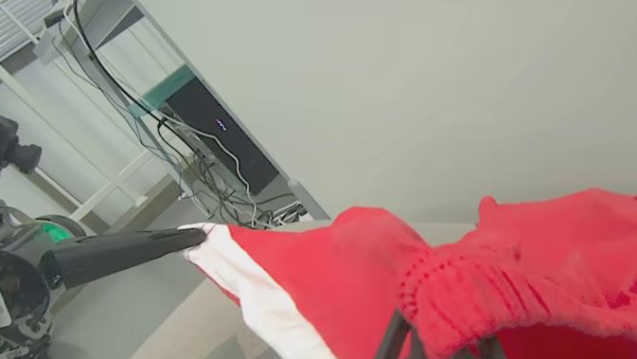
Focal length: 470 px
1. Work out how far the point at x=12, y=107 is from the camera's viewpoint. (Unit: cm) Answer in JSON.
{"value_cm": 225}
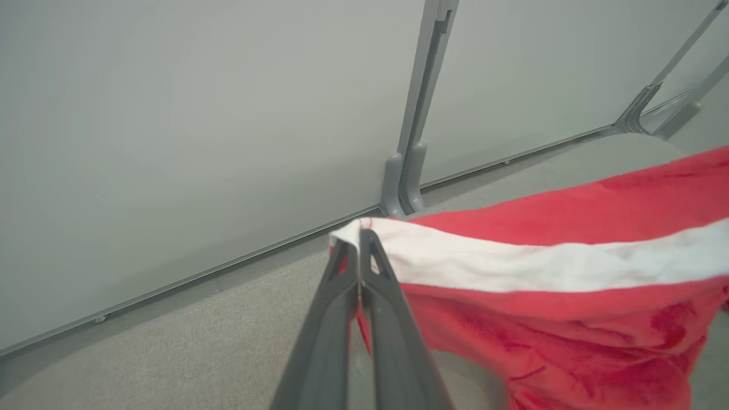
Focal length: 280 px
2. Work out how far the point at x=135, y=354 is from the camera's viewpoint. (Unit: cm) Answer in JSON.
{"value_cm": 25}
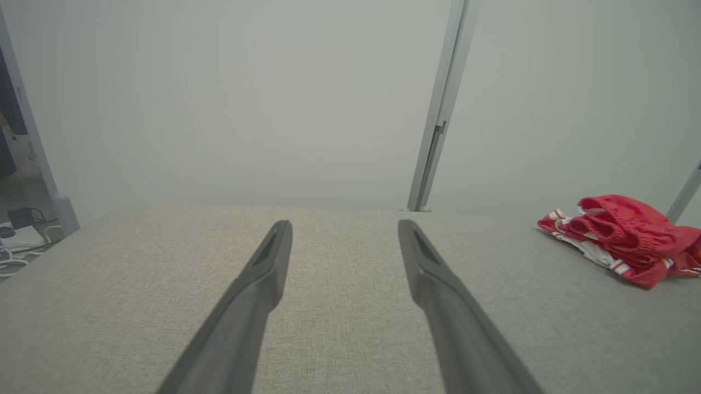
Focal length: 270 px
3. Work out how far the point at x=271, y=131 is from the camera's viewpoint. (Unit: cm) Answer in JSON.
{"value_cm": 68}
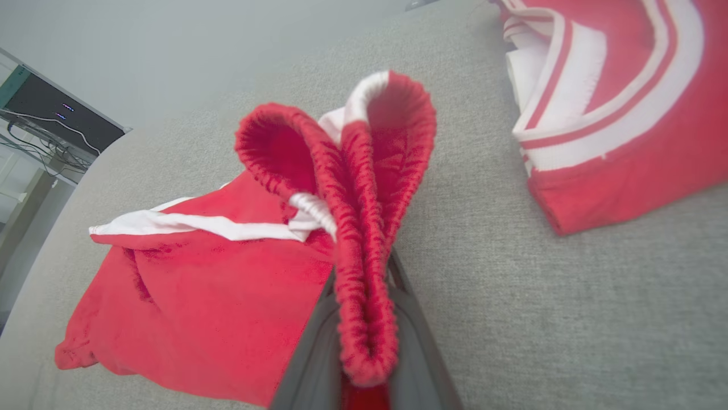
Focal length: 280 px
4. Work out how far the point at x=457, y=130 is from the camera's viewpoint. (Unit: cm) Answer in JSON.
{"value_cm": 16}
